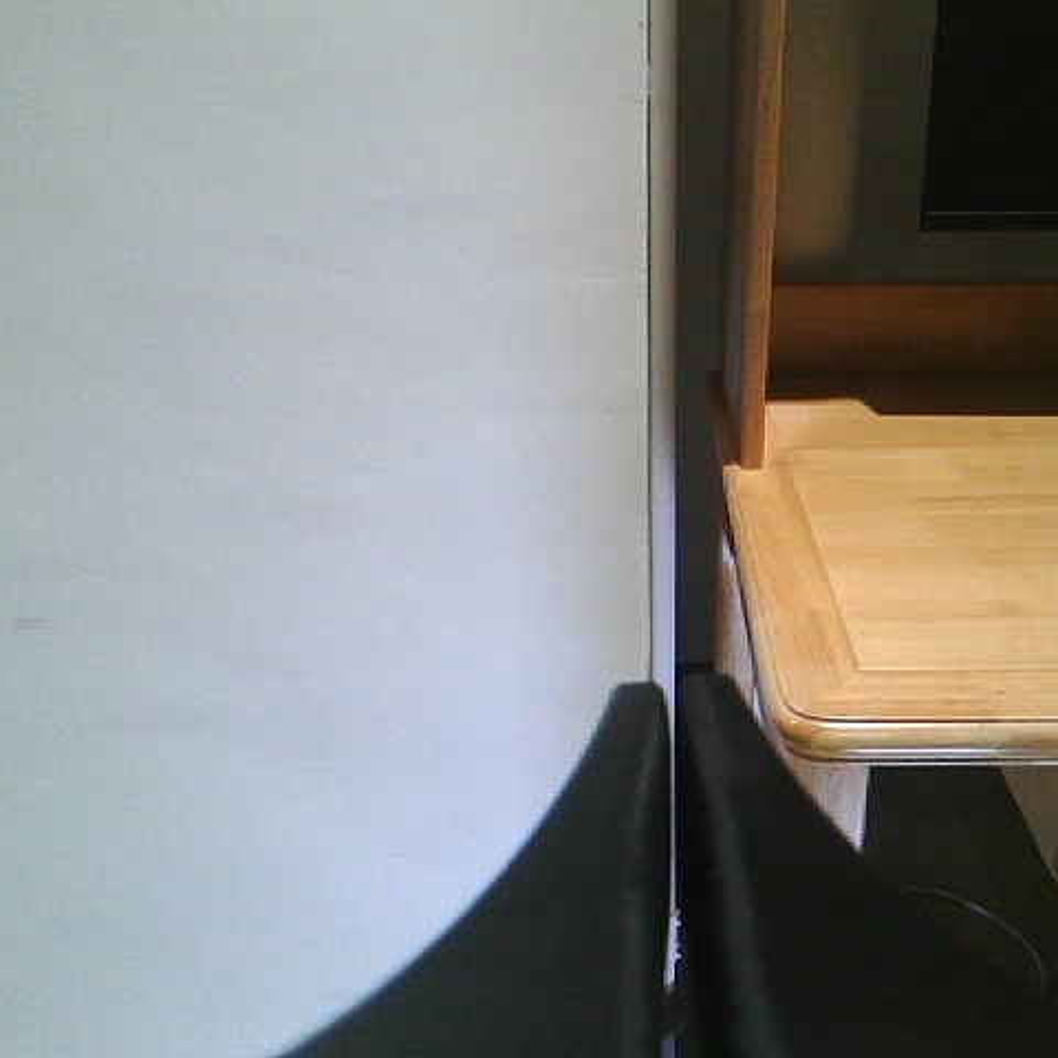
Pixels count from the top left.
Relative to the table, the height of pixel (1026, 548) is 0.000 metres.
